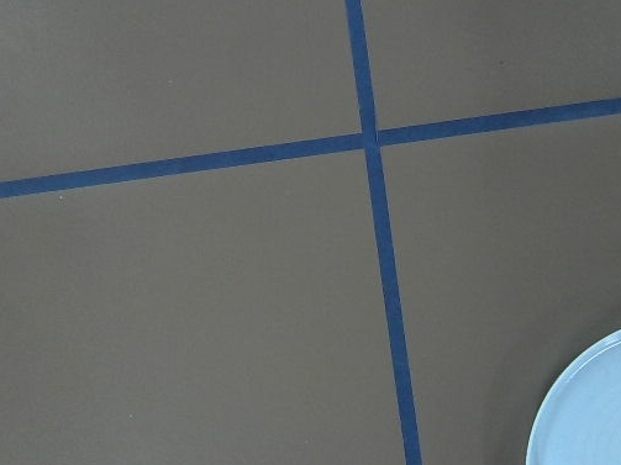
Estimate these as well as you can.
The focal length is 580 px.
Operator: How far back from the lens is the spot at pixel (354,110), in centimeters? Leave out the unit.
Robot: 36.9
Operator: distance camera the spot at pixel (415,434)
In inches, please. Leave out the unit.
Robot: 14.3
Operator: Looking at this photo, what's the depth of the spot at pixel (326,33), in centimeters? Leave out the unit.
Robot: 37.1
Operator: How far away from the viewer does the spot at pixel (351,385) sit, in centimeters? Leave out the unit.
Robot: 36.5
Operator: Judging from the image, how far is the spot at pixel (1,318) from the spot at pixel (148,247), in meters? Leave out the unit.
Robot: 0.107
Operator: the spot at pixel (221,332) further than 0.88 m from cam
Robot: No
